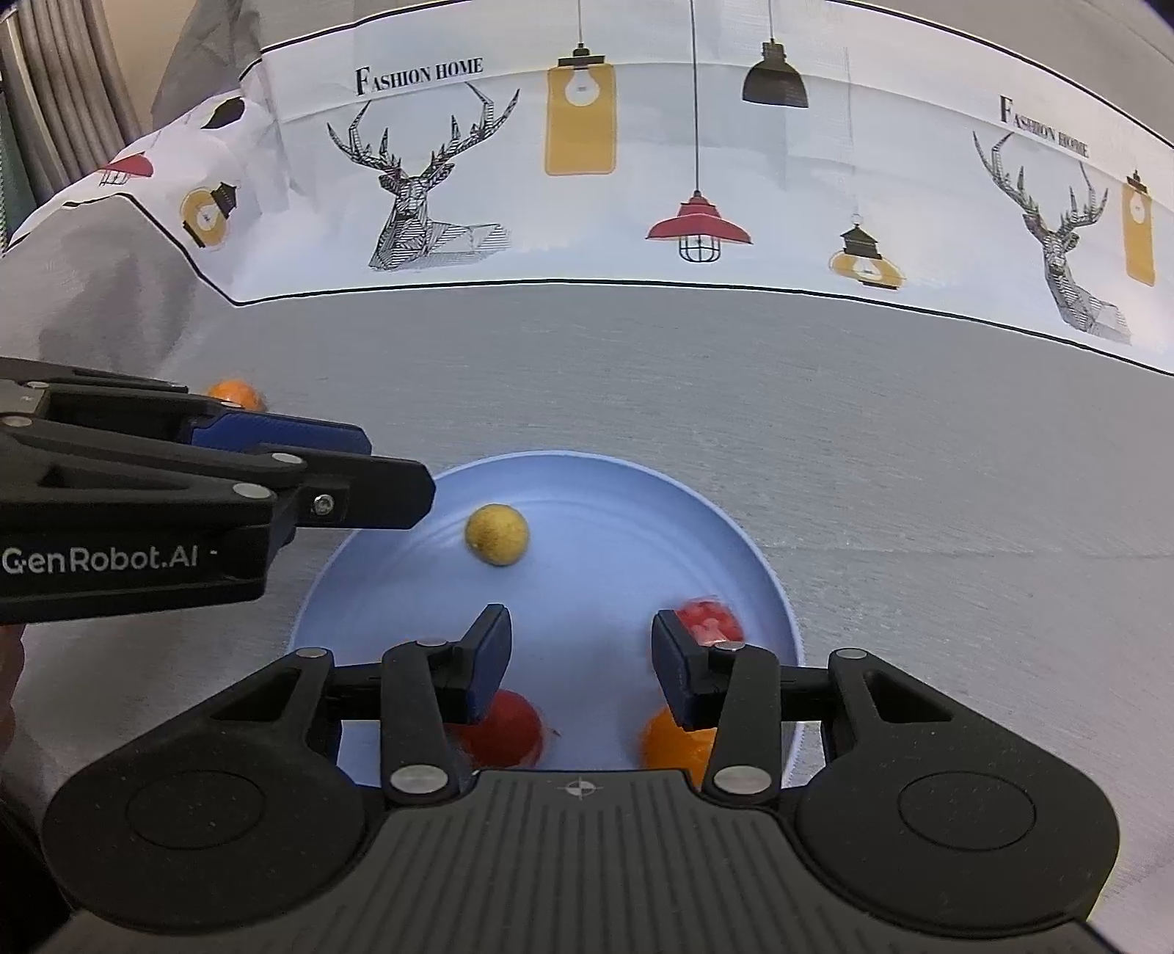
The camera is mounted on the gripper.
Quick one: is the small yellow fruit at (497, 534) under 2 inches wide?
yep
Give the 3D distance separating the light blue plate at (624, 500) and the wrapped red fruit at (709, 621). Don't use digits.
three inches
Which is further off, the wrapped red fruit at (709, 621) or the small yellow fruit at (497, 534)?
the small yellow fruit
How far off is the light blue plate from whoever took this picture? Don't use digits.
ten inches
